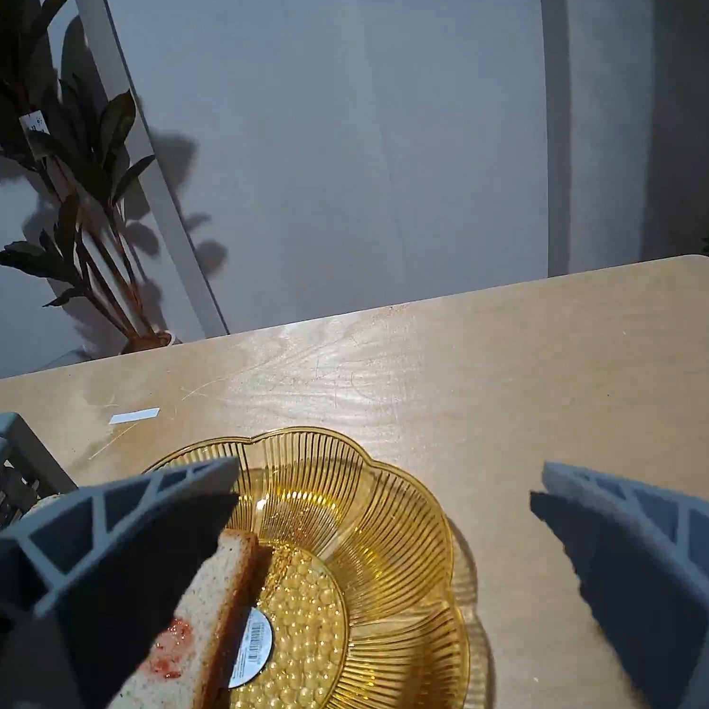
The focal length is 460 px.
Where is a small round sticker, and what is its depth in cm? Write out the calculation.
Location: (257, 639)
Opposite edges: (245, 683), (265, 615)
Span in the image = √((265 - 245)² + (683 - 615)²) = 71 px
True span ≈ 3.1 cm
Distance from the camera = focal length × true span / span in the image = 460 × 3.1 / 71 = 20.1 cm
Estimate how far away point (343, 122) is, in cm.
152.4
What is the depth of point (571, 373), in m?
0.317
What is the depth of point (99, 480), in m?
0.311
